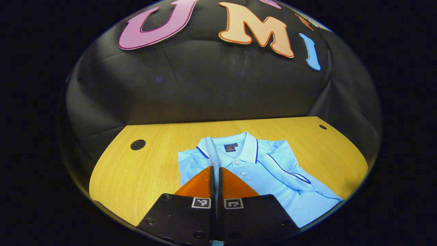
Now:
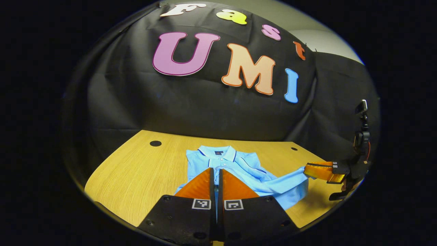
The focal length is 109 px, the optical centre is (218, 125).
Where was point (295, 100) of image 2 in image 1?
[318, 67]
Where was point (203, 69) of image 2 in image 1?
[187, 27]
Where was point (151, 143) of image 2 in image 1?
[132, 146]
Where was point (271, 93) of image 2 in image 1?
[291, 55]
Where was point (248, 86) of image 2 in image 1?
[262, 44]
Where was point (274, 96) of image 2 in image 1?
[296, 60]
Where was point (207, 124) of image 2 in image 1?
[208, 102]
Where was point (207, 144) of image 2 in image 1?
[211, 133]
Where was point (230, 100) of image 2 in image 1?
[237, 64]
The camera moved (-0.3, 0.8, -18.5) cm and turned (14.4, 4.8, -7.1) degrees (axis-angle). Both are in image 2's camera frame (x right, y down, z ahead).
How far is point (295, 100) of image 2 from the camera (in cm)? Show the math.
Match in image 1: (318, 67)
Lens distortion: too large to triangulate
Depth ≈ 59.3 cm
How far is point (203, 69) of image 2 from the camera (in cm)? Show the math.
Match in image 1: (187, 27)
Lens distortion: too large to triangulate
Depth ≈ 43.9 cm
